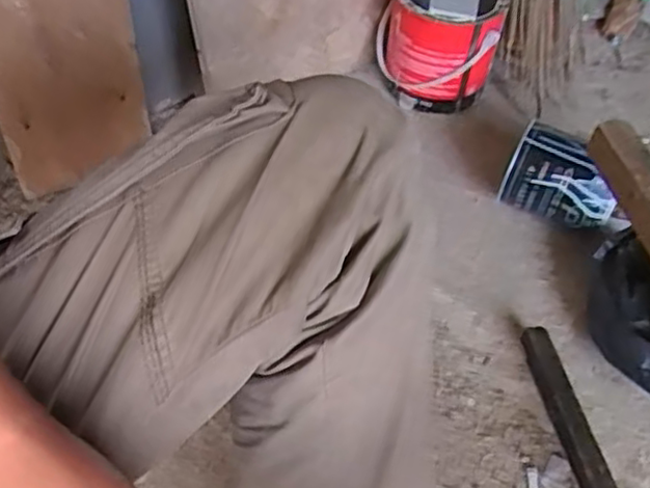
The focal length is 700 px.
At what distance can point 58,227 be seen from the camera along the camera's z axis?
37.2 centimetres

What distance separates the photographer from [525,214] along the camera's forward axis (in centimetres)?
87.9

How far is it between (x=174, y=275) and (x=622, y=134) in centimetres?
32.5

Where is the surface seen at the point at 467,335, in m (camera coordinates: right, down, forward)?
(0.164, 0.105, 0.805)

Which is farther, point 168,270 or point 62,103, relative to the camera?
point 62,103

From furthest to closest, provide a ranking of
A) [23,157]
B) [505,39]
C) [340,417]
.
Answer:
[505,39]
[23,157]
[340,417]

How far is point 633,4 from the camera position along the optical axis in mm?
1208

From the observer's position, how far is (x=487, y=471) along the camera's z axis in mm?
722

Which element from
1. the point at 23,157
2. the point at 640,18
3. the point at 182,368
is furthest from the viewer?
the point at 640,18

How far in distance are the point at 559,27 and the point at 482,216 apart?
0.394 metres

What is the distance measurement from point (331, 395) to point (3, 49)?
1.892 feet

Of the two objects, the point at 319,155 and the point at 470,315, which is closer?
the point at 319,155

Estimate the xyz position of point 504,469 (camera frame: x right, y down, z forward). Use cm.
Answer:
(18.4, 23.2, 72.5)

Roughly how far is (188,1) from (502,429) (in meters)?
0.609

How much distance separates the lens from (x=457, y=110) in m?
1.009

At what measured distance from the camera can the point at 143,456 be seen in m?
0.366

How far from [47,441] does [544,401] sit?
0.573 meters

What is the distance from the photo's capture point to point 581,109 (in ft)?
3.582

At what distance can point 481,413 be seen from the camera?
2.510ft

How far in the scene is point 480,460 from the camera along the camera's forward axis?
729mm

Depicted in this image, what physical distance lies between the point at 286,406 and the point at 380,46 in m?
0.728

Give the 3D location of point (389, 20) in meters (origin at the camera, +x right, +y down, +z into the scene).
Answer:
(0.092, -0.318, 0.983)
